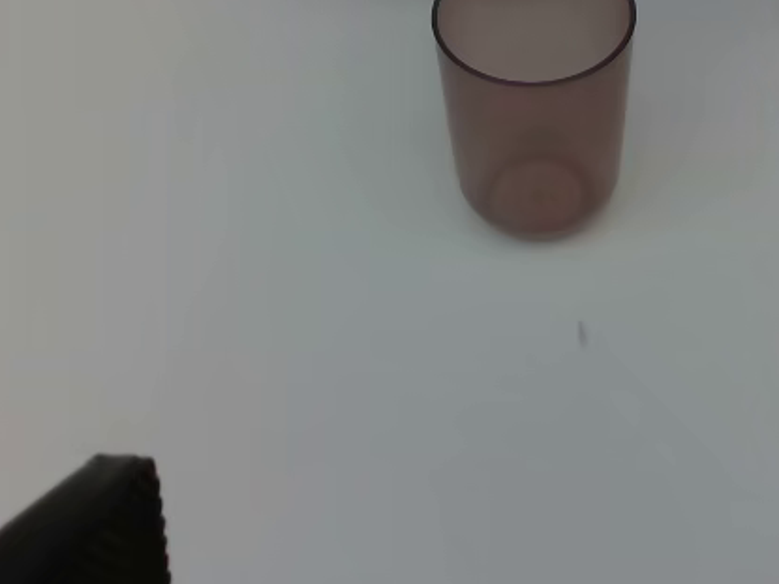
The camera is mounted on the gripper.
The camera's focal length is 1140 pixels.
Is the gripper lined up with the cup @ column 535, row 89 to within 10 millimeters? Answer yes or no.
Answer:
No
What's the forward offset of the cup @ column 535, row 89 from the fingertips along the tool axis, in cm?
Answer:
24.1
